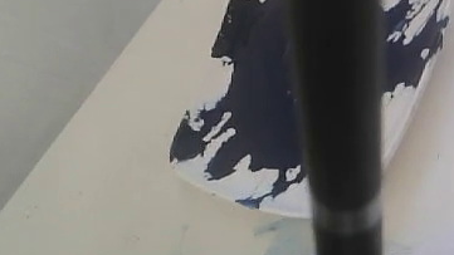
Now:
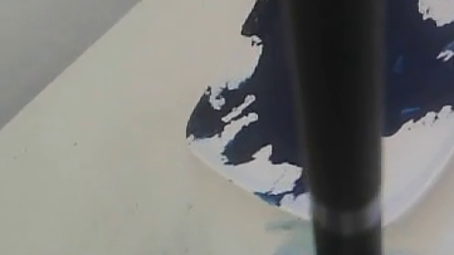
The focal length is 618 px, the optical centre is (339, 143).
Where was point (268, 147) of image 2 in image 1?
[247, 157]
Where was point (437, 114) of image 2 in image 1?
[392, 94]
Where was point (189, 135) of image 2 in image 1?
[172, 159]
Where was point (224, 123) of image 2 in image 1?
[205, 143]
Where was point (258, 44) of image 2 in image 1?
[229, 63]
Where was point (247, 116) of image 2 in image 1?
[225, 132]
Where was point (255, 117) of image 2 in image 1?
[233, 132]
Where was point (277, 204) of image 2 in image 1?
[257, 207]
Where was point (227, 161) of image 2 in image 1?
[210, 177]
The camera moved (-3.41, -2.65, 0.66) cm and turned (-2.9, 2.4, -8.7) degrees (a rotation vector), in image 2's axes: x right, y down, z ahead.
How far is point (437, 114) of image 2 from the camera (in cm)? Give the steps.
Match in image 1: (392, 94)
Lens distortion: small
With the camera's turn undone = (392, 94) rotated by (2.9, -2.4, 8.7) degrees = (375, 69)
Shift in x = 375 - 437 = -62 px
Pixels from centre = 375 - 339 = 36 px
Depth = (focal length · move right - pixels from centre · move ahead) / shift = (618 · (-3.41) - 36 · 0.66) / (-62) = (-2107.38 - 23.76) / (-62) = -2131.14 / (-62) = 34.4 cm
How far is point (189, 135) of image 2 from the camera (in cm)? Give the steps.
Match in image 1: (172, 159)
Lens distortion: small
With the camera's turn undone = (172, 159) rotated by (2.9, -2.4, 8.7) degrees = (146, 100)
Shift in x = 146 - 189 = -43 px
Pixels from centre = 146 - 339 = -193 px
Depth = (focal length · move right - pixels from centre · move ahead) / shift = (618 · (-3.41) - (-193) · 0.66) / (-43) = (-2107.38 - (-127.38)) / (-43) = -1980 / (-43) = 46.0 cm
